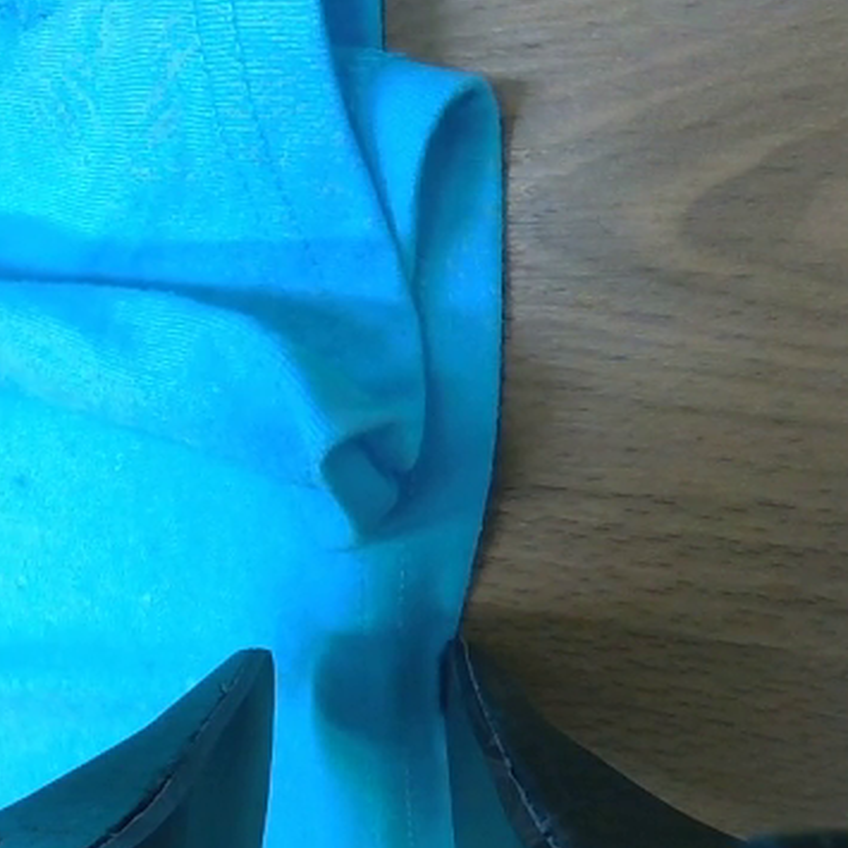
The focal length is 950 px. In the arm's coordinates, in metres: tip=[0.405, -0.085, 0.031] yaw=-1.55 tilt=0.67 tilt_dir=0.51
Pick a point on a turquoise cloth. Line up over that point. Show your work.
Turquoise cloth: at (60, 295)
Spot straight below the gripper: (367, 659)
Error right in the image ≈ -0.047 m
Error up in the image ≈ 0.058 m
Image right, in the arm's axes = (cos(yaw), sin(yaw)) = (cos(-1.55), sin(-1.55)) = (0.021, -1.000)
Image up, in the arm's axes = (-sin(yaw), cos(yaw)) = (1.000, 0.021)
Move = error right × image right + error up × image up = -0.047 × (0.021, -1.000) + 0.058 × (1.000, 0.021) = (0.057, 0.048) m
Target = tip + move = (0.405, -0.085) + (0.057, 0.048) = (0.462, -0.037) m
Length of the move = √(0.057² + 0.048²) = 0.075 m
Lined up to begin with (within 0.02 m)? 0.075 ≥ 0.02, so no
